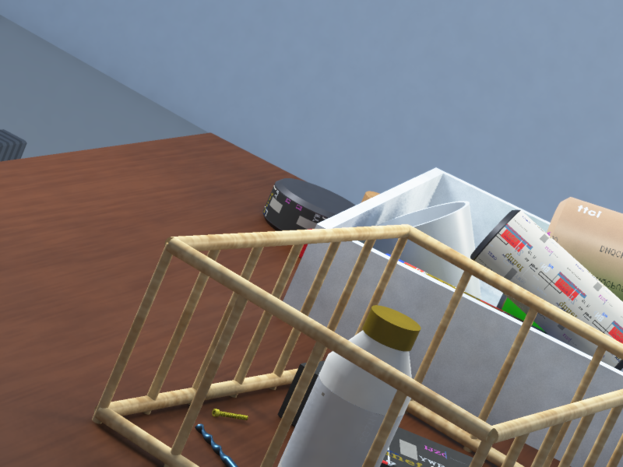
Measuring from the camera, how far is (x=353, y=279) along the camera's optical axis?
1.34 m

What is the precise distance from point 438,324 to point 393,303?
35 millimetres

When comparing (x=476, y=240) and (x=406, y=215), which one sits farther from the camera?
(x=476, y=240)

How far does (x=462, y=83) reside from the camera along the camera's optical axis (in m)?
5.38

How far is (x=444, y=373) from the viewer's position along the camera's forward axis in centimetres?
144.3

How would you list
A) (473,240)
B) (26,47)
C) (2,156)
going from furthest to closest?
(26,47) > (2,156) > (473,240)

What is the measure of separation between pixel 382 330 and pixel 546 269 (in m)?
0.35

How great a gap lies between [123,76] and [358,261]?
4.61 metres

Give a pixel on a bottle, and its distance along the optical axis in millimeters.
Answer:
(353,398), 1122 millimeters

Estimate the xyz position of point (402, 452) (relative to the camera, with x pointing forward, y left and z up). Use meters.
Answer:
(1.216, -0.054, -0.130)

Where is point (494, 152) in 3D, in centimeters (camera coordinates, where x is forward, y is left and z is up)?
(534.5, -47.9, 21.1)

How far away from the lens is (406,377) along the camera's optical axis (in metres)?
1.05

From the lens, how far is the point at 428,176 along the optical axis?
1.78 m

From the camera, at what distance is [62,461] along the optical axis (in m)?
1.07

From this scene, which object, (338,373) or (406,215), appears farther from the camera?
(406,215)

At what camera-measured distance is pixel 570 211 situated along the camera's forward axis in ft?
5.44

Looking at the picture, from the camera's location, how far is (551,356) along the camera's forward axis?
142.1 centimetres

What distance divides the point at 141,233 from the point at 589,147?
3.79 meters
